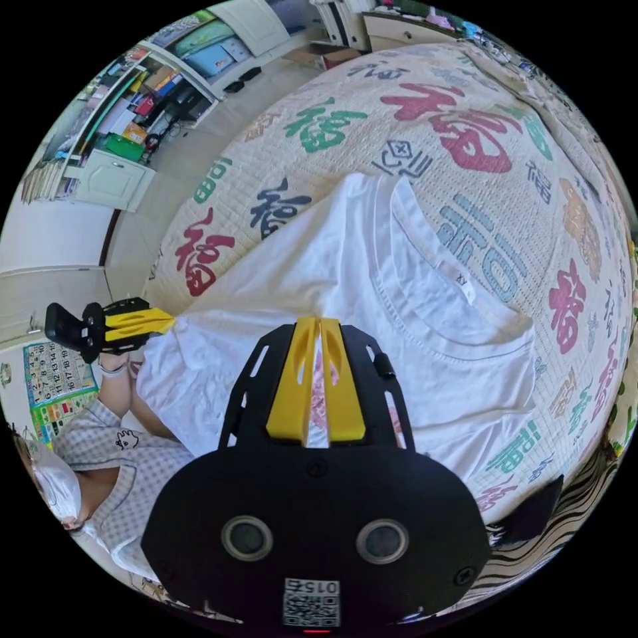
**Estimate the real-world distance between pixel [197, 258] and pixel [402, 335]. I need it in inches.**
11.2 in

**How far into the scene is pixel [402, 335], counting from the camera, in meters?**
0.173 m

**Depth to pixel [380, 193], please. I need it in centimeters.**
16.0 cm

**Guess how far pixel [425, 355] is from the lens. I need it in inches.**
6.7 in

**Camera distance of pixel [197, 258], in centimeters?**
22.7 cm

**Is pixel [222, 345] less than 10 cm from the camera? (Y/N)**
N

